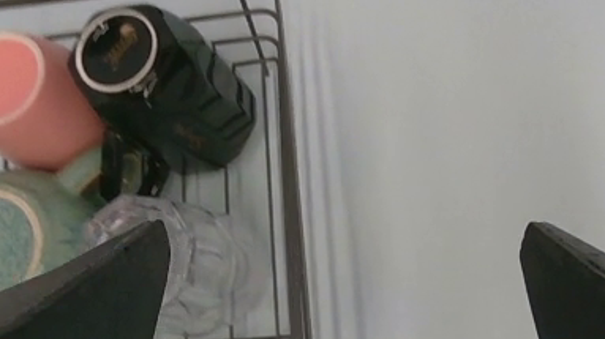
Question: To back off from the green cup at (5, 227), should the gripper head left or right in the camera's view?
Answer: right

Question: Swiping on a touchscreen showing this image from the black cup at (146, 70) straight over to the green cup at (5, 227), would the swipe go right or left?
Answer: left

Question: If the black cup at (146, 70) were pushed sideways until it fit snugly against the pink mug at (16, 96), which way would it travel in the photo, left or right?
Answer: left

